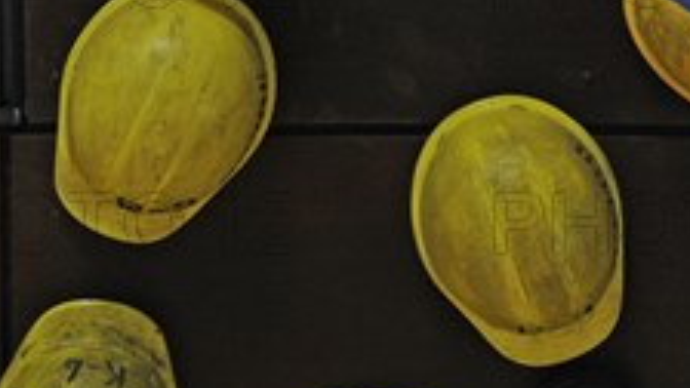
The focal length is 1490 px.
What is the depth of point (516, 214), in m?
1.635
